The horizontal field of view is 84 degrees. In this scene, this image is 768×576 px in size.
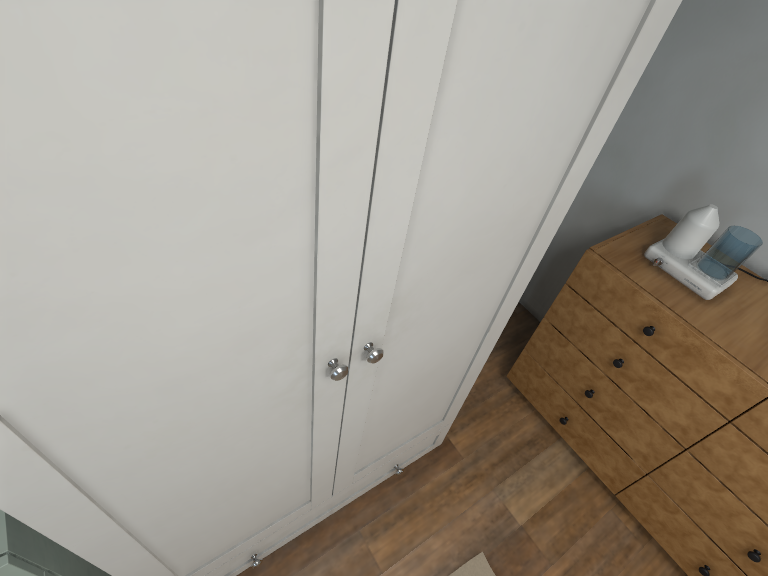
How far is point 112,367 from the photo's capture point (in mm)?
478

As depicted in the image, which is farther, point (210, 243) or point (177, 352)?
point (177, 352)

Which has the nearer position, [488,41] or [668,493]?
[488,41]

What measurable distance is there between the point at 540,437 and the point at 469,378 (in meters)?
0.800

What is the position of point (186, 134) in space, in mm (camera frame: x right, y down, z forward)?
(-165, -128, 353)

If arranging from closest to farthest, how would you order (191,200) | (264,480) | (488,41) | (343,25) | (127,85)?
(127,85)
(343,25)
(191,200)
(488,41)
(264,480)

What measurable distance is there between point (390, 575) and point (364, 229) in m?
1.361

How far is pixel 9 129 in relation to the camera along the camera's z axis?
0.941ft

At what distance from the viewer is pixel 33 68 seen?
27.3cm

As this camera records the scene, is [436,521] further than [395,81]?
Yes

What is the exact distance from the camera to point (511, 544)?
60.54 inches

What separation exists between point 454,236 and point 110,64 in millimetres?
513

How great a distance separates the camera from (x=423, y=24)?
1.307 feet

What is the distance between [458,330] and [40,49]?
0.858 metres

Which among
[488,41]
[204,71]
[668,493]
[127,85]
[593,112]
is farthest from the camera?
[668,493]

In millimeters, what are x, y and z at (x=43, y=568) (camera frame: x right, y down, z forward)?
(-654, 539, 815)

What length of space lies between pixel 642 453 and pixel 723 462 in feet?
0.827

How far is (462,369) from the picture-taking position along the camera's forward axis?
120.8cm

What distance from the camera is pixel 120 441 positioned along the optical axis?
57.3cm

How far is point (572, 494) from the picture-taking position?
1692mm

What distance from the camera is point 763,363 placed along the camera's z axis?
113.4 centimetres

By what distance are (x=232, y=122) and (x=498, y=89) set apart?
1.087ft

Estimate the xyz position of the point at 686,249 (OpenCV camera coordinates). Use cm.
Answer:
(93.3, -11.9, 130.8)
